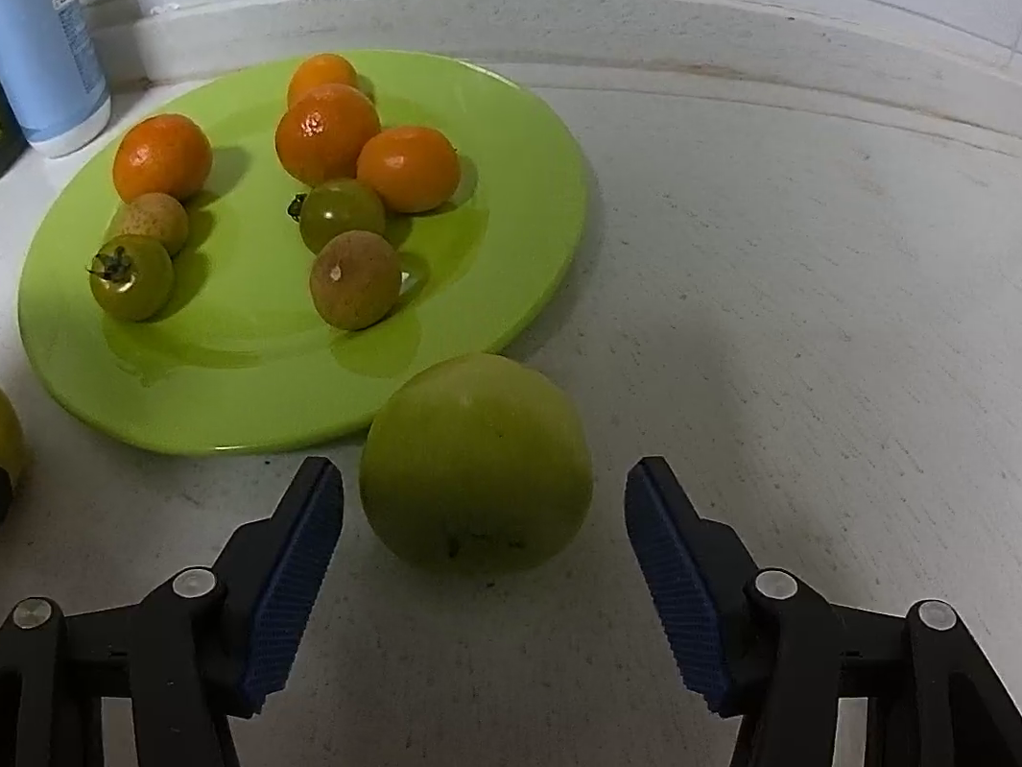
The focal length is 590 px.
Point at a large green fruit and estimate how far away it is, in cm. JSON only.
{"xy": [477, 468], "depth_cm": 10.5}
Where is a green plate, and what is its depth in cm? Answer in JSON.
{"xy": [237, 365], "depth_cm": 16.4}
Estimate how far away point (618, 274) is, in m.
0.20
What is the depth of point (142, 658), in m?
0.06
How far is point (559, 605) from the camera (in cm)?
12.7
